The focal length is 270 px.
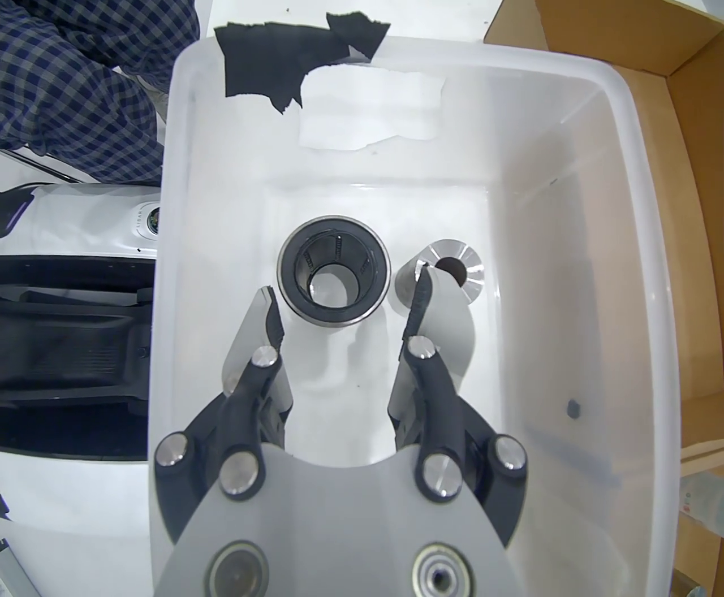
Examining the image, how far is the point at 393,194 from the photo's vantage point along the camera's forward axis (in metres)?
0.20

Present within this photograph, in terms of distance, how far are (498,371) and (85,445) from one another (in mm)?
589

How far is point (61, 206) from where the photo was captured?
41.7 centimetres

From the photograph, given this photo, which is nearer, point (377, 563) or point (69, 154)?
point (377, 563)

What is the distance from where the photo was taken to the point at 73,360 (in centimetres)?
43.7

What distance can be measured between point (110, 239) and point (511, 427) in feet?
1.83

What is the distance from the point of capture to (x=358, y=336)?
186 millimetres

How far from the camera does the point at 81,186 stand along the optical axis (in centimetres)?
43.8

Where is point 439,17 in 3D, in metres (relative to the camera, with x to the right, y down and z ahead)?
(0.079, -0.237, 0.224)

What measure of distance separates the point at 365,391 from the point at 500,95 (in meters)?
0.18

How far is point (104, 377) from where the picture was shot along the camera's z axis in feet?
1.48

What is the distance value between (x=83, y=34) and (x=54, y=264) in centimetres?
34.6

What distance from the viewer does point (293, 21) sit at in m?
0.22

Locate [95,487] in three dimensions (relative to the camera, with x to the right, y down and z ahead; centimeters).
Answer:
(-37.2, 29.6, 35.9)

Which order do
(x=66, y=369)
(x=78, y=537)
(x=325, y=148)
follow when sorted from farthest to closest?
(x=66, y=369), (x=78, y=537), (x=325, y=148)

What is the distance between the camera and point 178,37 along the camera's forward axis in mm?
389

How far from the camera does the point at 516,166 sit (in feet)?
0.56

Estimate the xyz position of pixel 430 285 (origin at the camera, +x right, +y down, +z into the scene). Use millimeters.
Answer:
(31, 0, 106)

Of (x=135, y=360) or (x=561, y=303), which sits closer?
(x=561, y=303)

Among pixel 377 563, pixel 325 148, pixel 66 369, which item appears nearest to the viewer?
pixel 377 563

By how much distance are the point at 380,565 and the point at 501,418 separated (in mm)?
174

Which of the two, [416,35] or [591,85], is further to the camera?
[416,35]

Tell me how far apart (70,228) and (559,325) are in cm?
62.5
